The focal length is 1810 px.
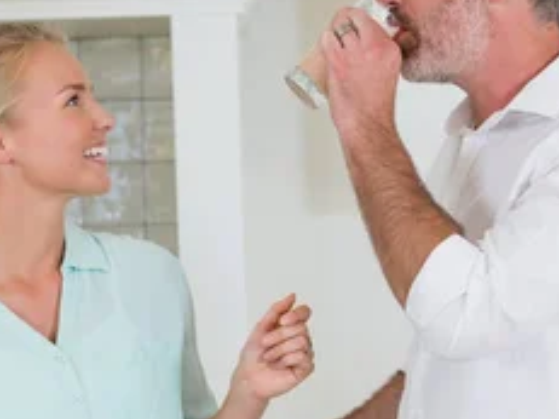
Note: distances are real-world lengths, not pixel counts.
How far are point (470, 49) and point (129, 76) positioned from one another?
183 cm

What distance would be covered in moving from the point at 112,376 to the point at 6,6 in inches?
53.2

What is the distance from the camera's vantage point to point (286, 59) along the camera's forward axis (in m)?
4.00

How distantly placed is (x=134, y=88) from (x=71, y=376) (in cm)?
184

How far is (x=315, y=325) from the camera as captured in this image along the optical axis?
3.99 metres

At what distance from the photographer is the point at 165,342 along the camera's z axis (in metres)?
2.36

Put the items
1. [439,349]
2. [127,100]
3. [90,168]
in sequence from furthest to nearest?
[127,100] > [90,168] > [439,349]

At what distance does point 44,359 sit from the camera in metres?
2.25

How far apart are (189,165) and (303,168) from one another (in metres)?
0.61

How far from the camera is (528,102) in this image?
2255 mm

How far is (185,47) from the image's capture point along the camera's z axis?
341 centimetres

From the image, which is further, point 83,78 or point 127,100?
point 127,100

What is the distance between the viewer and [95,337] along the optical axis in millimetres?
2295

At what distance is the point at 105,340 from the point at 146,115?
1.77 meters

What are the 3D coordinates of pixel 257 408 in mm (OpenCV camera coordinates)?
(-28, 255, 2322)

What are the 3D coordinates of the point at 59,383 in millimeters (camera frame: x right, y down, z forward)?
(-274, 217, 2250)

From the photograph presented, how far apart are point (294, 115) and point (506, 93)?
168 centimetres

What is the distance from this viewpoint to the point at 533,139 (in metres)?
2.24

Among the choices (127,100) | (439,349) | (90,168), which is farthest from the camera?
(127,100)

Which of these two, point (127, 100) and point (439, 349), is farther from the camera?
point (127, 100)

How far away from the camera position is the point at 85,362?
7.47 feet

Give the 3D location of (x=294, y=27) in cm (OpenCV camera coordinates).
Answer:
(3, -40, 400)
